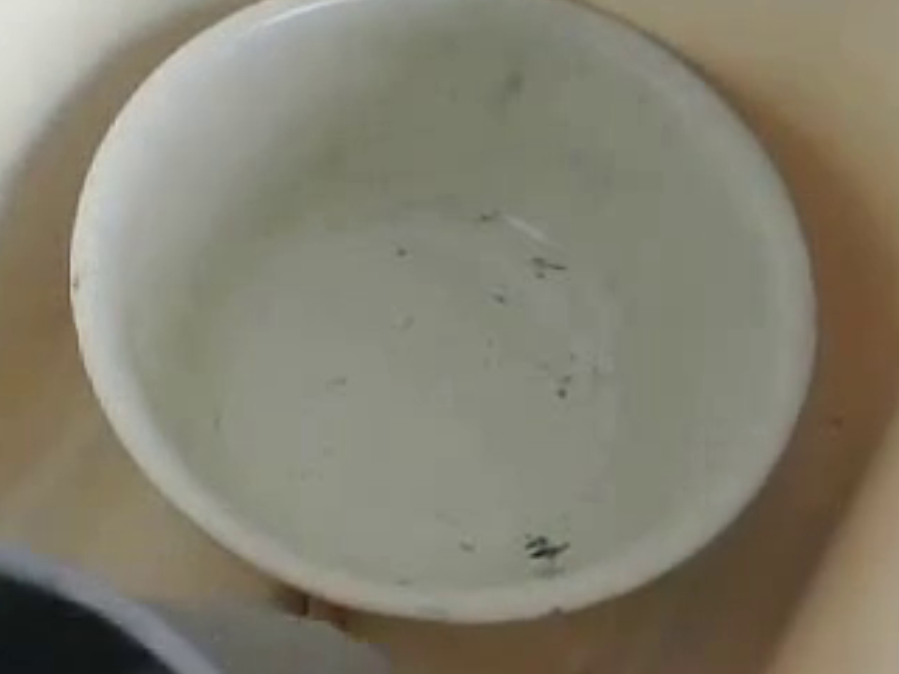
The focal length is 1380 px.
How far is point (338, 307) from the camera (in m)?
0.292
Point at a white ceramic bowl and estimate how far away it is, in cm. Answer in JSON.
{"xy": [445, 287], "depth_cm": 29.1}
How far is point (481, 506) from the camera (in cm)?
27.5
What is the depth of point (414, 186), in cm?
29.0
